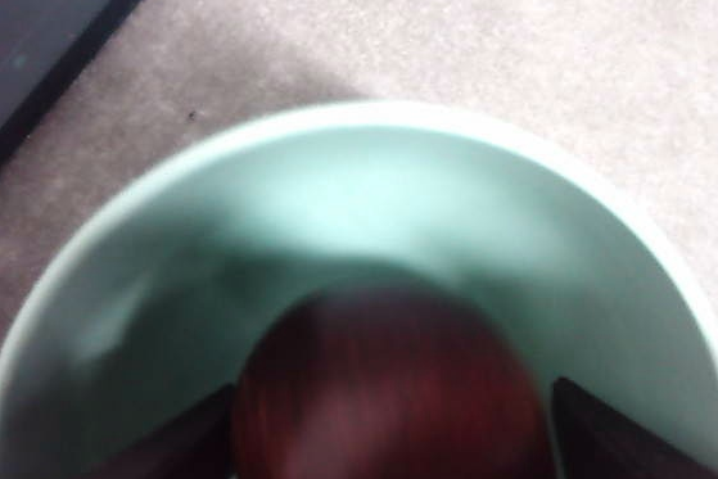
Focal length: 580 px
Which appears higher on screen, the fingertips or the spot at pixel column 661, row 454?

The fingertips.

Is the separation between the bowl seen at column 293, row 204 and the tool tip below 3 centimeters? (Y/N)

N.

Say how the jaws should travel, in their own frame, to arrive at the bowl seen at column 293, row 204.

Left 2.5 centimeters / up 3.6 centimeters / forward 2.2 centimeters.

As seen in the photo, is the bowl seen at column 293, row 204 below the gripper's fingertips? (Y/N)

N.

